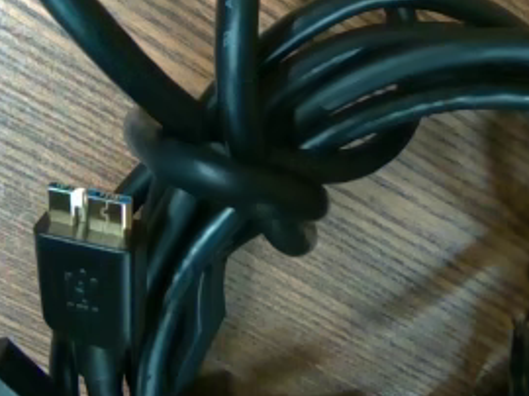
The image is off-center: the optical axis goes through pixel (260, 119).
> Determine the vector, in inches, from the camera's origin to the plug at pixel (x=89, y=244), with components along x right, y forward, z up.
[-0.9, 3.4, -0.7]
